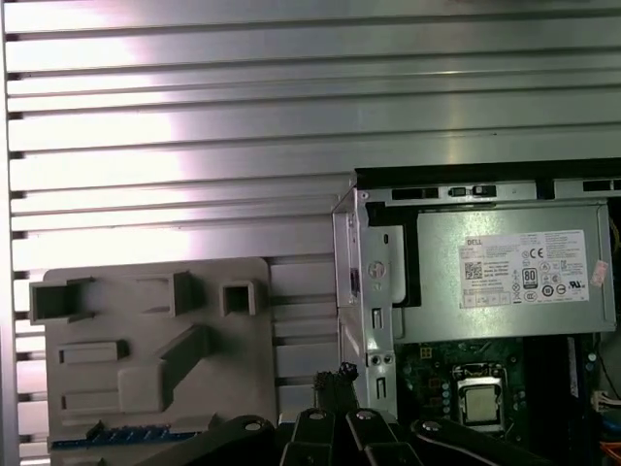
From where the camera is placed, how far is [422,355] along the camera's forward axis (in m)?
0.355

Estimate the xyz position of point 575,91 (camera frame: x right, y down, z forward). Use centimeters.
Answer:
(27.7, -15.2, 39.4)

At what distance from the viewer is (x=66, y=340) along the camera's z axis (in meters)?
0.368

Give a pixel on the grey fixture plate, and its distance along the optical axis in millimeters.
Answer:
[147,341], 369 millimeters

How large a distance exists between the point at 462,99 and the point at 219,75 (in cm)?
24.8

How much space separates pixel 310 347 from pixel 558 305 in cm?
22.2

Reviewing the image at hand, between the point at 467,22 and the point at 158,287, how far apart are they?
41.0 cm

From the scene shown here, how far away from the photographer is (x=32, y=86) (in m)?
0.382

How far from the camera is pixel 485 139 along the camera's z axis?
1.286 feet

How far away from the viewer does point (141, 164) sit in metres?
0.381

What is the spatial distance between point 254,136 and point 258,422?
32.0cm

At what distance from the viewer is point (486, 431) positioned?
361mm

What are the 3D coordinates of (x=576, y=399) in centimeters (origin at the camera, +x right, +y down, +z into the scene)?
(24.3, 14.6, 34.5)

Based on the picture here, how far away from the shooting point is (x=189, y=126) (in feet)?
1.258

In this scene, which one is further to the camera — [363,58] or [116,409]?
[363,58]

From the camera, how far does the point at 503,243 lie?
0.227 m
